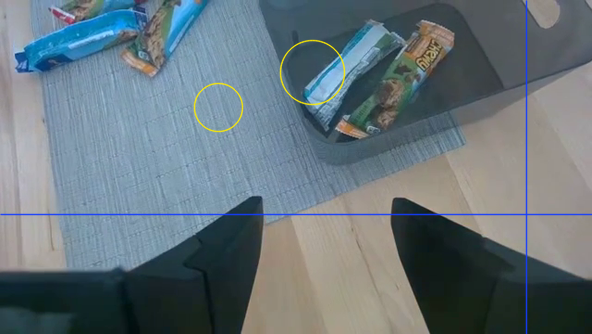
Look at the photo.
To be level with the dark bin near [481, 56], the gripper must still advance 19 cm.
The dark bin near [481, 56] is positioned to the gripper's right.
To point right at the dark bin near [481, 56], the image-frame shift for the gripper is up.
